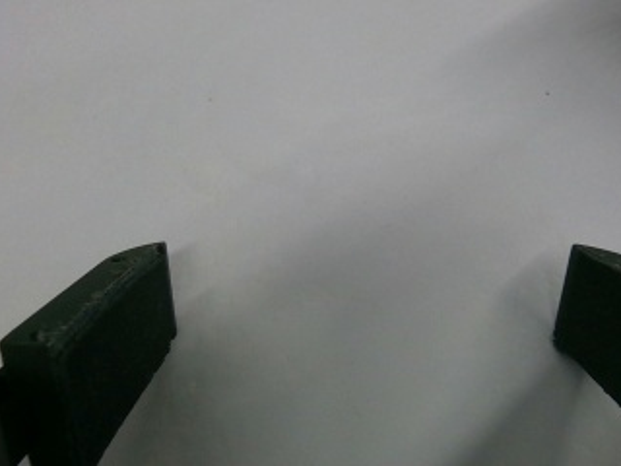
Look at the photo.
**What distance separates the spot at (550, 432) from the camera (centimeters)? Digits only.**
8.9

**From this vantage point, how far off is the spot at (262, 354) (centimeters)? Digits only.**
10.1

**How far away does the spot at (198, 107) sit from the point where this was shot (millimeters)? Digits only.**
137

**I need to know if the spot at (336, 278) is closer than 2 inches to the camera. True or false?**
false

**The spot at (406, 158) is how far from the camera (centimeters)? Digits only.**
12.3

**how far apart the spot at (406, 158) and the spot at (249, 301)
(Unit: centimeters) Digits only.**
6.1

